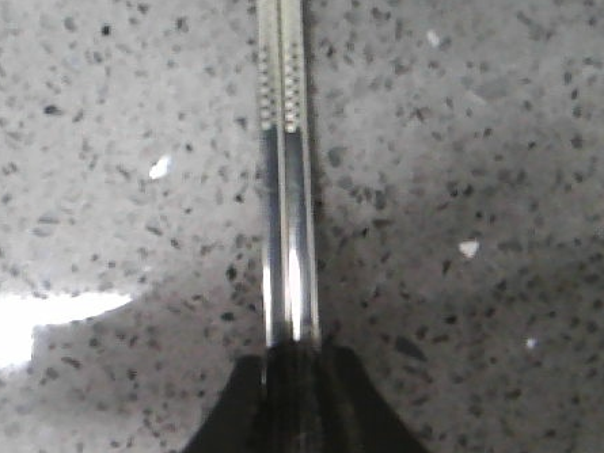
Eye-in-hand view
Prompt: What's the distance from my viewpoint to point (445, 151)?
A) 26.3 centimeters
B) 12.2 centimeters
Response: B

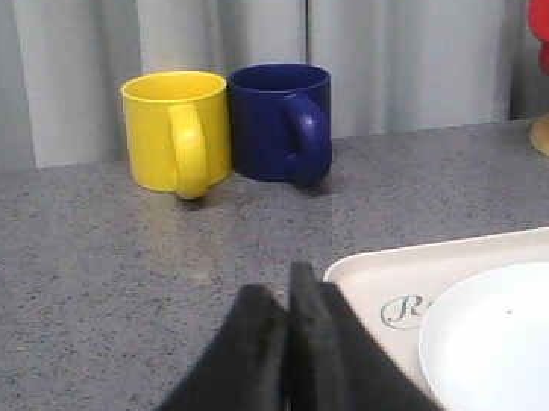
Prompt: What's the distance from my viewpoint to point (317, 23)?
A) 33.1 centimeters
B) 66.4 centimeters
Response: B

